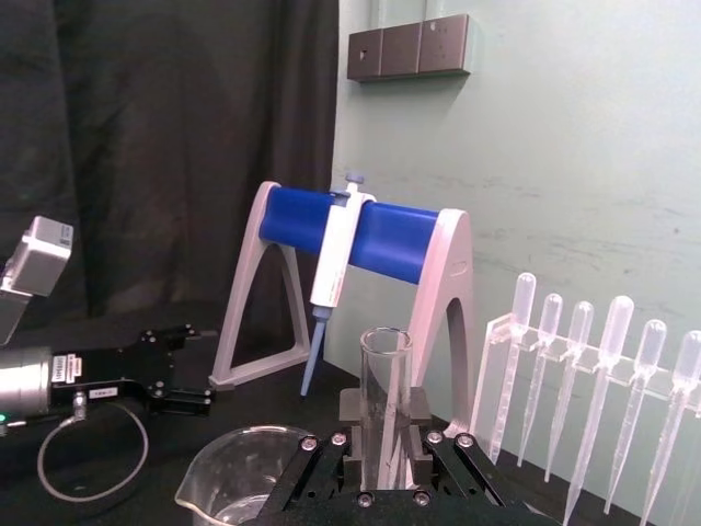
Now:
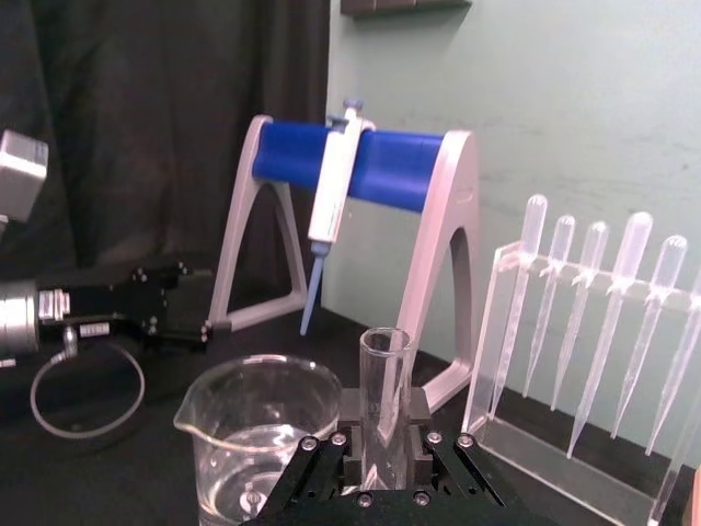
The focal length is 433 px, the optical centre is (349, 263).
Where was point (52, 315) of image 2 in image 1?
[64, 378]
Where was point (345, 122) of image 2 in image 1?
[347, 195]
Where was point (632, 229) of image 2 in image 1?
[615, 310]
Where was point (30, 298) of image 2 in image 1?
[44, 363]
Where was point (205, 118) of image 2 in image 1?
[217, 175]
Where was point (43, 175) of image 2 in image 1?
[67, 256]
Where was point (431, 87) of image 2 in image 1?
[432, 147]
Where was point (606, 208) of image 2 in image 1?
[602, 268]
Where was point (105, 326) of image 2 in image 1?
[114, 389]
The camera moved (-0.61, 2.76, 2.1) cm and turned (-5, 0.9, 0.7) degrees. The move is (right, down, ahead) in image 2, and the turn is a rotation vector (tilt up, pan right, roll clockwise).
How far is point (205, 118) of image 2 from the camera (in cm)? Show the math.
Match in image 1: (217, 175)
Lens distortion: small
With the camera's turn undone = (217, 175) rotated by (5, -0.9, -0.7) degrees = (205, 136)
Parallax in y = 136 - 118 = 18 px
Pixels from centre = 136 - 263 = -127 px
Depth = (focal length * move down - pixels from centre * move ahead) / parallax = (433 * 2.76 - (-127) * 2.1) / 18 = (1195.08 - (-266.7)) / 18 = 1461.78 / 18 = 81.2 cm
